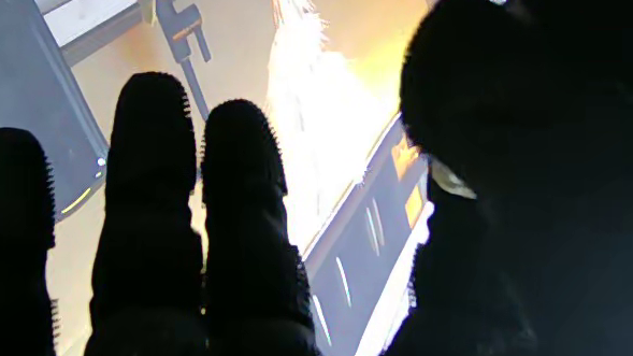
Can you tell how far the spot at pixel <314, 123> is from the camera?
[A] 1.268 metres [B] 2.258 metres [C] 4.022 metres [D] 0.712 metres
[D]
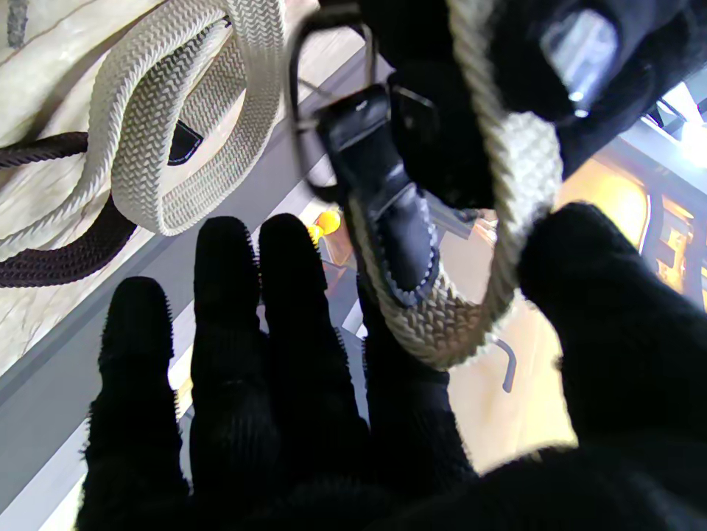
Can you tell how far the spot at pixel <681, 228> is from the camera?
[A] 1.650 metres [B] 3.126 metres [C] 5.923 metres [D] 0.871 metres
[D]
